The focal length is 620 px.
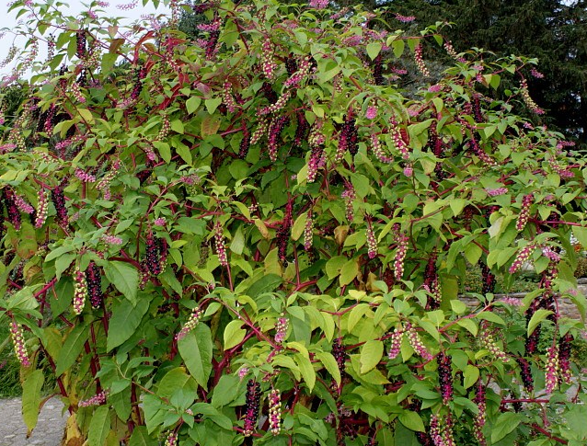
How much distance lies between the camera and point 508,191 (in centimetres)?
229

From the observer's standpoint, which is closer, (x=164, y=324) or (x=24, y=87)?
(x=164, y=324)

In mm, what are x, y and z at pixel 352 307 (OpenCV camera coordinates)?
(193, 278, 2017)

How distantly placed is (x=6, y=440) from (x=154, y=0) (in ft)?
11.9

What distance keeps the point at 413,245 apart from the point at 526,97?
3.49 ft

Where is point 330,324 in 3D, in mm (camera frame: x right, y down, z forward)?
(113, 310, 1882)

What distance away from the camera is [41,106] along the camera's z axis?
2.90m

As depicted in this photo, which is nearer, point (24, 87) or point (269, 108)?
point (269, 108)

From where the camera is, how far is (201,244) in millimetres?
2631

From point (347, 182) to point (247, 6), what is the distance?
3.08 ft

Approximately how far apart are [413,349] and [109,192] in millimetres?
1405

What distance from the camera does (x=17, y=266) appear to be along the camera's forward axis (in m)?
2.77

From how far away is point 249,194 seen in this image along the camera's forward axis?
9.58 feet

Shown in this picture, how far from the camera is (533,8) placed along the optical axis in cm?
1985

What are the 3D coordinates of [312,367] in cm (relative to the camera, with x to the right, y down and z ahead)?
(5, 41, 173)

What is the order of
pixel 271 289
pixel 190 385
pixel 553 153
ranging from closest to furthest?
pixel 190 385 < pixel 271 289 < pixel 553 153

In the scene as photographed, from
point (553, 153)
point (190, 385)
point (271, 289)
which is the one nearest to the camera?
point (190, 385)

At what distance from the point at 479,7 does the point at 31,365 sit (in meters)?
20.7

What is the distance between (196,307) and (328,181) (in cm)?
83

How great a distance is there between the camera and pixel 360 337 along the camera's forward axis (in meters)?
1.98

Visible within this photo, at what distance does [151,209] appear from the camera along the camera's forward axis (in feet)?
6.92

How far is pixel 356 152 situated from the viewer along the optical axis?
2383 mm
